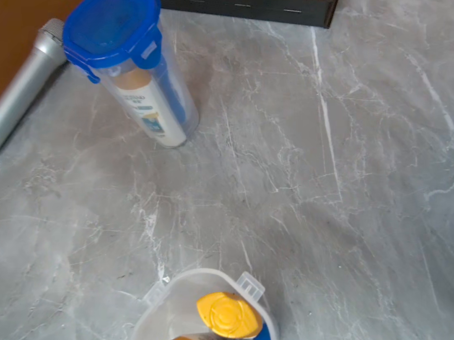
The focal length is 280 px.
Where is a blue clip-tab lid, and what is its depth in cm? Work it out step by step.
Position in the image: (110, 33)
Opposite edges: (63, 42), (158, 19)
Size in pixels = sqrt((158 - 63)^2 + (42 - 19)^2) = 98 px
Physical size: about 8.4 cm
Distance from the camera = focal length * physical size / size in pixels = 280 * 8.4 / 98 = 24.0 cm
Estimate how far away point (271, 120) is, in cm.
35.0
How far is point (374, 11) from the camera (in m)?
0.375
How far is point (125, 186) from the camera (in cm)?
35.7
